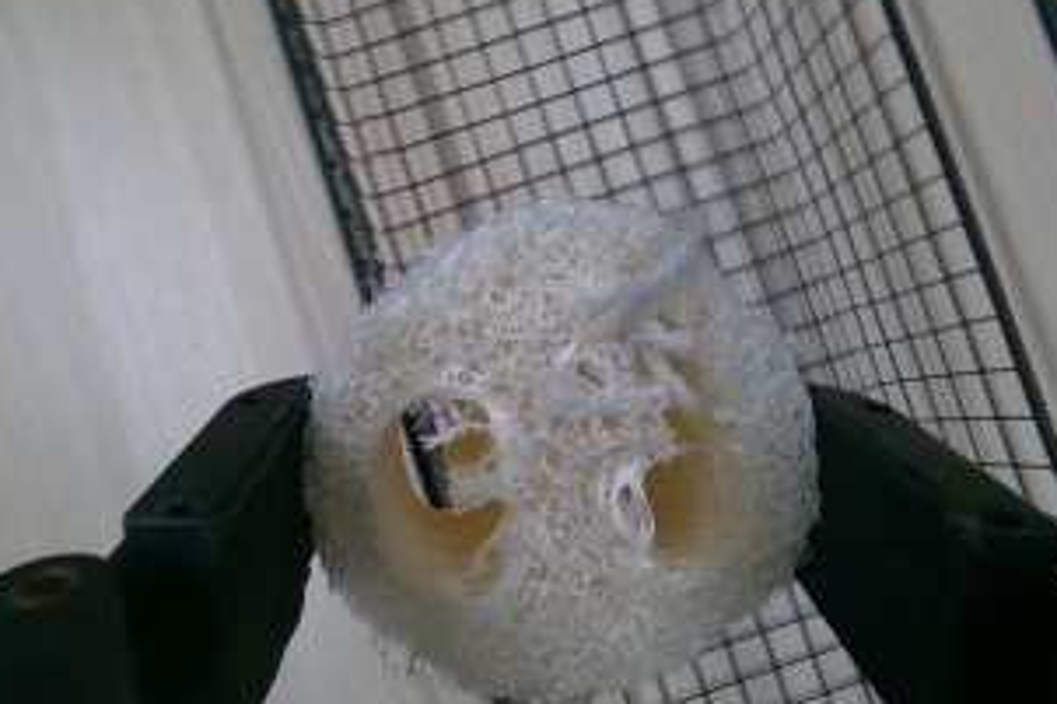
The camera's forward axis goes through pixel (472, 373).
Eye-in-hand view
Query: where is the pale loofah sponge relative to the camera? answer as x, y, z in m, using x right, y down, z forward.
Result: (0.015, 0.002, 0.081)
